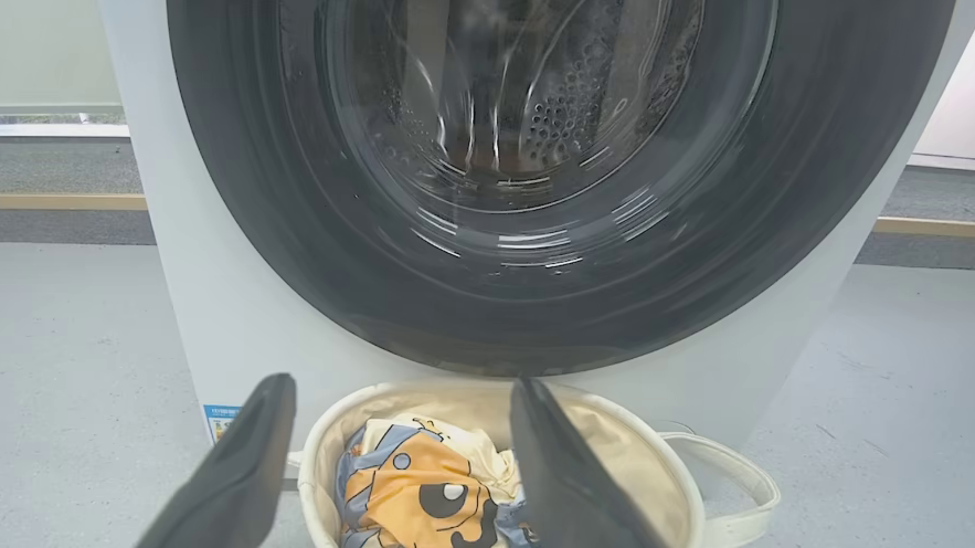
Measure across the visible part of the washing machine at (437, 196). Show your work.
True size ≈ 59.3 cm
Edge pixels: (146, 196), (888, 196)
Size in the image = 888 − 146 = 742 px
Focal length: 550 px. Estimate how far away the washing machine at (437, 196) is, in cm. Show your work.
Depth = focal length × true size ÷ size in the image = 550 × 59.3 ÷ 742 = 44.0 cm
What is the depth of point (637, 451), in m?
0.475
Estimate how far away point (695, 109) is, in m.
0.405
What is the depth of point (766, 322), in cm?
49.7
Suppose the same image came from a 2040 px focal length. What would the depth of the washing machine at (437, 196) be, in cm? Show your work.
Depth = focal length × true size ÷ size in the image = 2040 × 59.3 ÷ 742 = 163.0 cm
